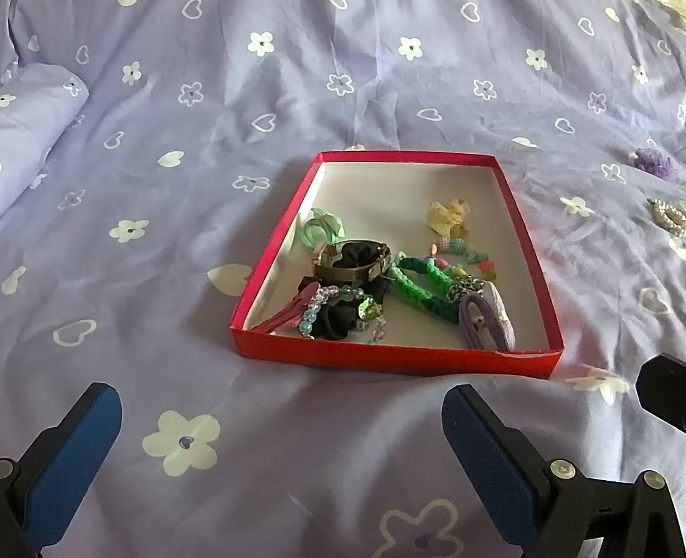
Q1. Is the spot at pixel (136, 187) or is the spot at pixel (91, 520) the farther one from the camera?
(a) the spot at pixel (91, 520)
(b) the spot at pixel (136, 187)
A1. (b) the spot at pixel (136, 187)

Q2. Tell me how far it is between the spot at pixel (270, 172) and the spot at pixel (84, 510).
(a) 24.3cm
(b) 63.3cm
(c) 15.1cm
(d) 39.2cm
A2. (d) 39.2cm

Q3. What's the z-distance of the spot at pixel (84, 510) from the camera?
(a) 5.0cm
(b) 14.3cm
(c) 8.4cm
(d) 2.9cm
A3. (b) 14.3cm

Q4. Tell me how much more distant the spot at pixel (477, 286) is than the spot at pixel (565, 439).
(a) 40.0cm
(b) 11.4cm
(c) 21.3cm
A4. (b) 11.4cm

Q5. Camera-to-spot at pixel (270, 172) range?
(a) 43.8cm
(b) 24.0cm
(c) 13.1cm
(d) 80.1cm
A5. (a) 43.8cm

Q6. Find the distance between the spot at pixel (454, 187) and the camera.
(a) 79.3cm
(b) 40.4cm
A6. (b) 40.4cm

